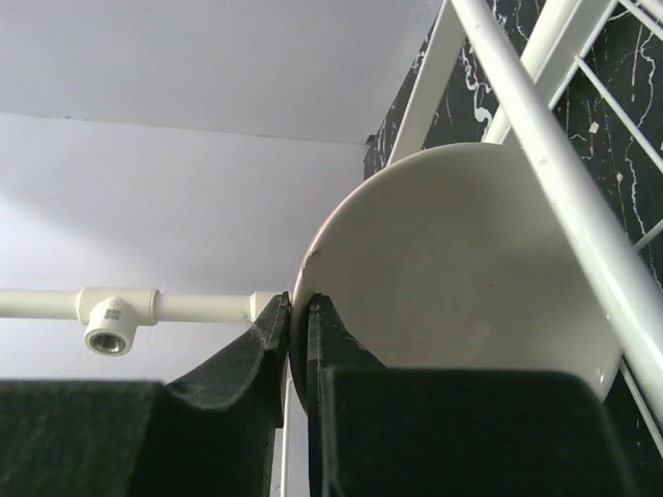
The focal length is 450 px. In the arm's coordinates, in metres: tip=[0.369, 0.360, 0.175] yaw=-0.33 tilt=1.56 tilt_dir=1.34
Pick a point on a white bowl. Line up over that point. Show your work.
White bowl: at (442, 264)
Going straight down, the gripper lands at: (575, 319)
Offset right in the picture: about -0.001 m
Offset up in the picture: about 0.021 m
Picture right, in the arm's axes = (cos(yaw), sin(yaw)) = (cos(-0.33), sin(-0.33)) = (0.946, -0.324)
Picture up, in the arm's axes = (-sin(yaw), cos(yaw)) = (0.324, 0.946)
Move = offset right * picture right + offset up * picture up = -0.001 * (0.946, -0.324) + 0.021 * (0.324, 0.946) = (0.006, 0.020) m
Target = tip + move = (0.369, 0.360) + (0.006, 0.020) = (0.375, 0.380) m
Length of the move = sqrt(0.006^2 + 0.020^2) = 0.021 m
Lined up before moving (within 0.02 m)? 0.021 >= 0.02, so no
